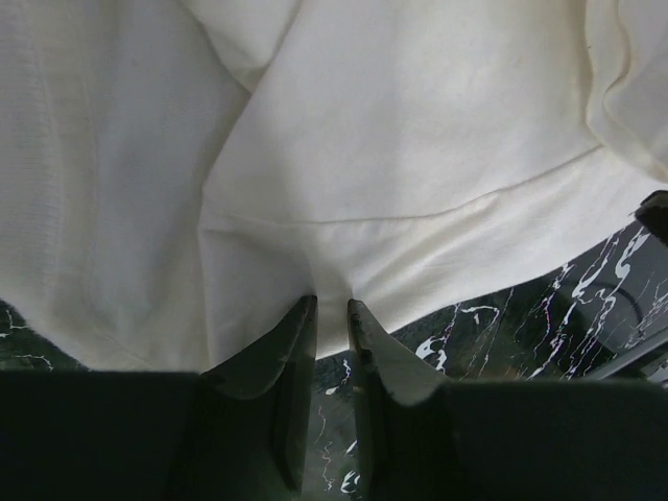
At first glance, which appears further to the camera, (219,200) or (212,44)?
(219,200)

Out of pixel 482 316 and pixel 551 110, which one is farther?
pixel 482 316

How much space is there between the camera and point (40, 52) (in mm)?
77

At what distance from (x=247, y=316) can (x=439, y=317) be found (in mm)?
110

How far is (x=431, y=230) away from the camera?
0.442 ft

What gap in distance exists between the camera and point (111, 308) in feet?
0.36

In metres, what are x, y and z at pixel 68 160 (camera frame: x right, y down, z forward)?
(-0.058, -0.020, 0.087)

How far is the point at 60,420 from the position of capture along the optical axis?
3.2 cm

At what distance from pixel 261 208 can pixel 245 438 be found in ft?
0.23

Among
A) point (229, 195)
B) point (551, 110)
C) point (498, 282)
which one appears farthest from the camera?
point (498, 282)

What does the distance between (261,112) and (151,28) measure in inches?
1.07

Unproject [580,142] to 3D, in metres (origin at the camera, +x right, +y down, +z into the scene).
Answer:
(0.086, -0.039, 0.142)

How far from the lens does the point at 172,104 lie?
90mm

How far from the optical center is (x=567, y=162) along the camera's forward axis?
0.14 m

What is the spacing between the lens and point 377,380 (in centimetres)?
7.4

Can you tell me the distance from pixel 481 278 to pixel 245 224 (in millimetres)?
94

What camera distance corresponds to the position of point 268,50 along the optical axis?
88 millimetres

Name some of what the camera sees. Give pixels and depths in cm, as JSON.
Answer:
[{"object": "cream cloth", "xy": [397, 125], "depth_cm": 10.8}]
